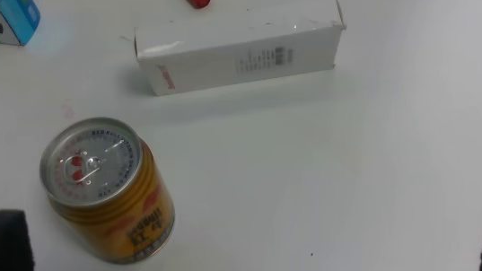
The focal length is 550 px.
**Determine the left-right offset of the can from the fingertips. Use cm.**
Left by 8.1 cm.

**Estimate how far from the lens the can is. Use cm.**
31.3 cm.

